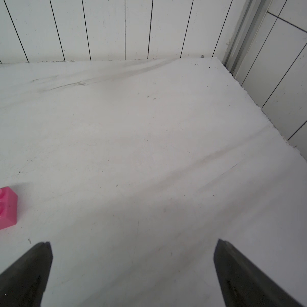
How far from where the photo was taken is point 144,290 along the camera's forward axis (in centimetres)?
14.0

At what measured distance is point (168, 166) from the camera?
0.219 metres

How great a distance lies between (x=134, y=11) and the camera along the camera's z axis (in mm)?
333

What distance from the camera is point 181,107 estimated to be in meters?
0.299

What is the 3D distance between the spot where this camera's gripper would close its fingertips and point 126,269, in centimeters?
6.9

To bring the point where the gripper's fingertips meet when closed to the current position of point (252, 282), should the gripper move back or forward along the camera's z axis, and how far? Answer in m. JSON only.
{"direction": "back", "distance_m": 0.021}

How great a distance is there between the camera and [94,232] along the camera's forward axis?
0.525ft

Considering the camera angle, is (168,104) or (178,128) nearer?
(178,128)

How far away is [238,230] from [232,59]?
39.1 centimetres

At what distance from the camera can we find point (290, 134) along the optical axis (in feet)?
1.102

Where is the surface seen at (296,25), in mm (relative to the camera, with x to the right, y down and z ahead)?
(227, -192, 309)

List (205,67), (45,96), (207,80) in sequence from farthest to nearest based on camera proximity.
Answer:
(205,67)
(207,80)
(45,96)

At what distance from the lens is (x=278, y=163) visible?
9.69 inches

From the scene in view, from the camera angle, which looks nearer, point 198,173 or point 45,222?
point 45,222

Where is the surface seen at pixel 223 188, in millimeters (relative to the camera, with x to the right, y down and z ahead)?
(79, 38, 210)

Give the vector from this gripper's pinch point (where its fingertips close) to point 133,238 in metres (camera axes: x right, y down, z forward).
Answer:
(-0.008, 0.025, 0.068)

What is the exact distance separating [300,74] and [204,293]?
1.107 feet

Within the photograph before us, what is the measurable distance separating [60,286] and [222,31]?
0.499 metres

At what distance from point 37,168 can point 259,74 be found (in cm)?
43.5

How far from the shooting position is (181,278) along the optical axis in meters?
0.149

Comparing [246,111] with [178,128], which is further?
[246,111]

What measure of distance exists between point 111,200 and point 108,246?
4.3 centimetres

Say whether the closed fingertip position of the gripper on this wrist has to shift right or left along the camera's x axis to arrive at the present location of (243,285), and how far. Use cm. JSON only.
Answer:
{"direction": "right", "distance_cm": 5.0}

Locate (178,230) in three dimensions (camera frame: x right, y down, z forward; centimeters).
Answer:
(2.3, 7.0, 17.4)

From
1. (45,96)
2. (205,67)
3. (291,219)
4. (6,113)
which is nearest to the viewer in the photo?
(291,219)

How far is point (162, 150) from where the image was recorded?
0.235m

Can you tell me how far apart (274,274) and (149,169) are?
0.475 feet
